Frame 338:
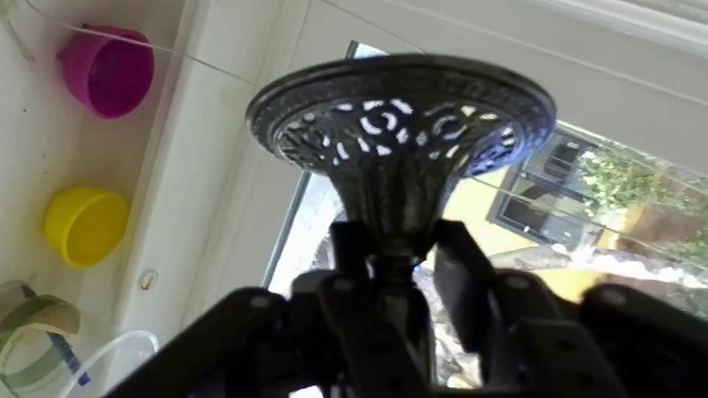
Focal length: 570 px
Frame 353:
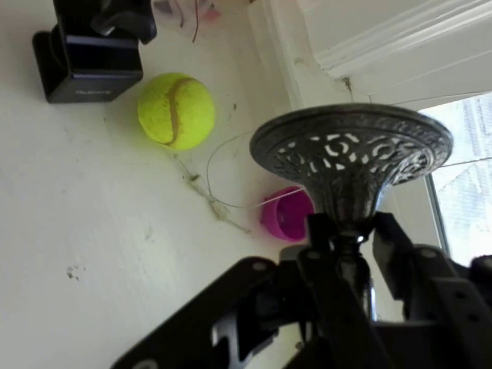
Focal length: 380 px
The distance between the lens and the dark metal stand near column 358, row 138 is 14.7 cm.
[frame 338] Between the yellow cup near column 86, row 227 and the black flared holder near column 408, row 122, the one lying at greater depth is the yellow cup.
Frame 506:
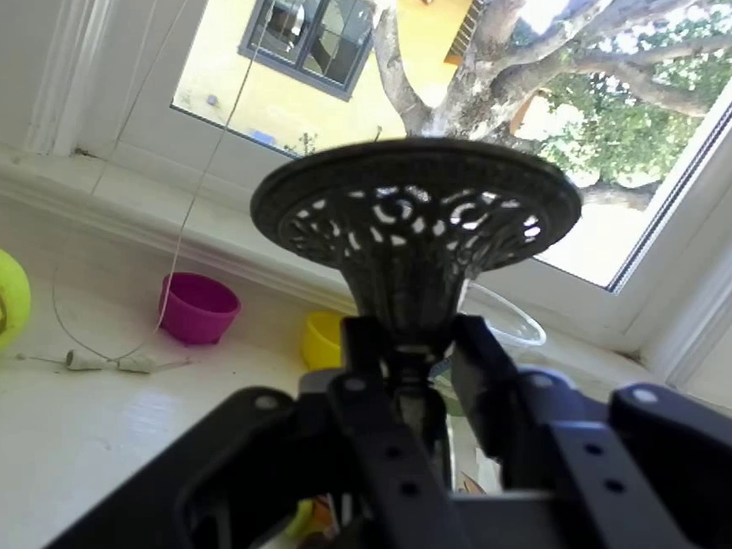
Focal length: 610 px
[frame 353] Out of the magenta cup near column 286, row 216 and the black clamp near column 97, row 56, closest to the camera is the black clamp.
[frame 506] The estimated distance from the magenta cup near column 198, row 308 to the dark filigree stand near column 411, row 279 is 34.6 cm.
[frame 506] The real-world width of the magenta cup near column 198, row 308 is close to 5.9 cm.
